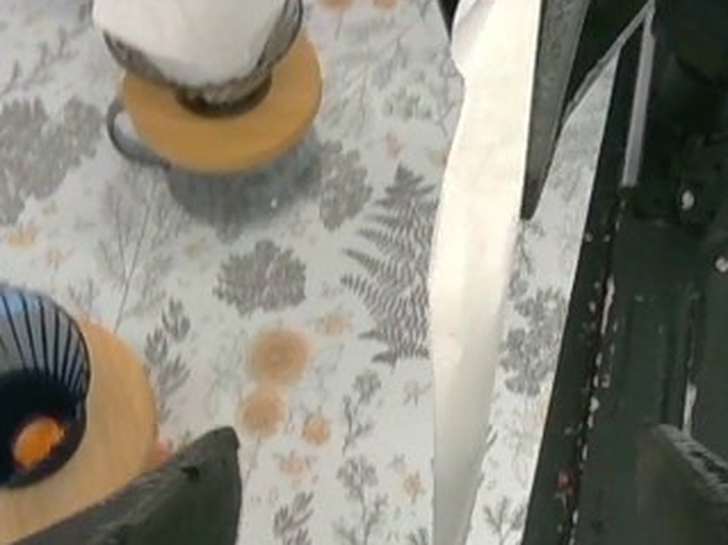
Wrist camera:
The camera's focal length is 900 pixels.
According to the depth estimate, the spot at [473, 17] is 13.1cm from the camera.
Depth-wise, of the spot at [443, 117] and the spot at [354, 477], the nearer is the spot at [354, 477].
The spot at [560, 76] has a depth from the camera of 15.4cm.
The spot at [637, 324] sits 58.3cm from the camera.
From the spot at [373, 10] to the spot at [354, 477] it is 38.5cm.
